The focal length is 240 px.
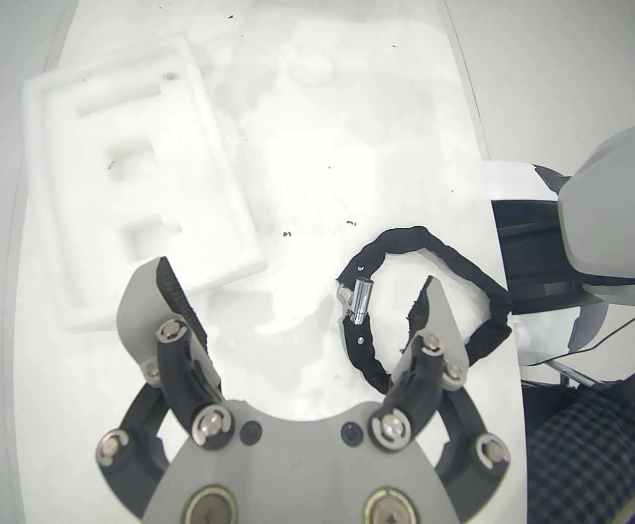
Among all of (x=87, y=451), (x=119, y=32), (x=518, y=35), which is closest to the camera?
(x=87, y=451)

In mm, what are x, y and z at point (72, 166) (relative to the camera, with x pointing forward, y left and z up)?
(236, 247, 106)

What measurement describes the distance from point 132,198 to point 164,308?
0.703 ft

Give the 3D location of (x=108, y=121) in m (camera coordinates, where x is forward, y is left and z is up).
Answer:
(0.250, 0.220, 0.163)

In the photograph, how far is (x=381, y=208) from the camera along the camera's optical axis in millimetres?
301

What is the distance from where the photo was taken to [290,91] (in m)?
0.316

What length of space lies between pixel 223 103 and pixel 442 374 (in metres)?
0.367

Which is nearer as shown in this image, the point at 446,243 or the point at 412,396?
the point at 412,396

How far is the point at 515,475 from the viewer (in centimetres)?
25.6

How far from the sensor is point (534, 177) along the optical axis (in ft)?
2.168

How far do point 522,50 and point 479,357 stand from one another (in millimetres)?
2019

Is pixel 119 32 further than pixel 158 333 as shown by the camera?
Yes

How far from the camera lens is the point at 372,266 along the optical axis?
27.1cm

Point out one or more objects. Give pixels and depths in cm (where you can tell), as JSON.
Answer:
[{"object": "chain lock", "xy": [397, 237]}, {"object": "foam tray", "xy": [47, 198], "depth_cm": 22.3}, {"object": "sleeve", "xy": [490, 323], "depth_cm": 28.0}]

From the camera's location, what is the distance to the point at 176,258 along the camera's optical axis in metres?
0.232

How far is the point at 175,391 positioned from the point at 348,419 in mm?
51

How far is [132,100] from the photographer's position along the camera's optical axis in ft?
0.848

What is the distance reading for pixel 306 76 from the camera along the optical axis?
32.2 centimetres
